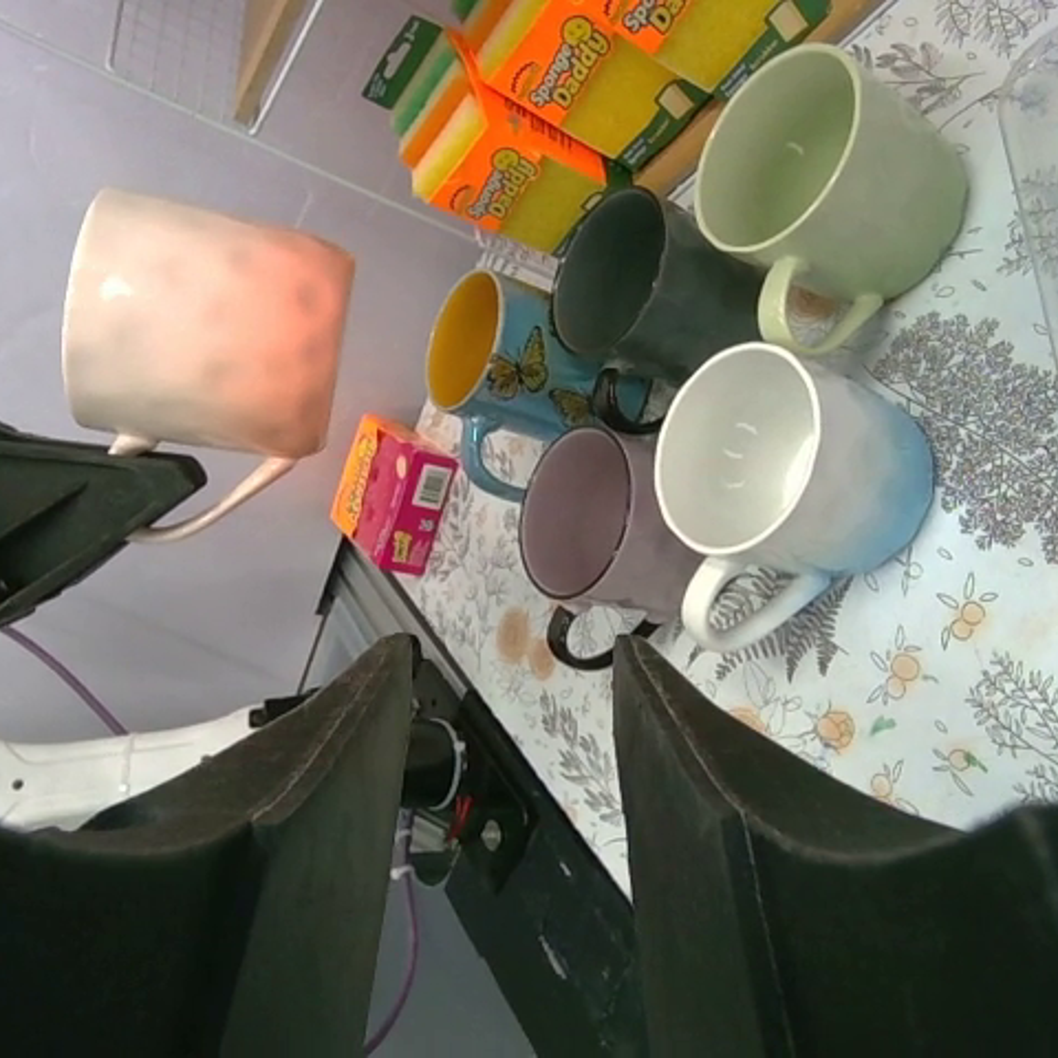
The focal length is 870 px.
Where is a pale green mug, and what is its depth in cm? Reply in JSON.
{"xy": [843, 192], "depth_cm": 33.6}
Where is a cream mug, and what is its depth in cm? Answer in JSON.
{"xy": [201, 318], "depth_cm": 28.9}
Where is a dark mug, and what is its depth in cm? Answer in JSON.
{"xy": [578, 545], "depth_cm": 45.6}
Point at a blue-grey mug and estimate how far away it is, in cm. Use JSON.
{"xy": [501, 373], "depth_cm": 47.8}
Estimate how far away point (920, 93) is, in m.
0.409
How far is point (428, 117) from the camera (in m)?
0.523
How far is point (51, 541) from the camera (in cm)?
31.4
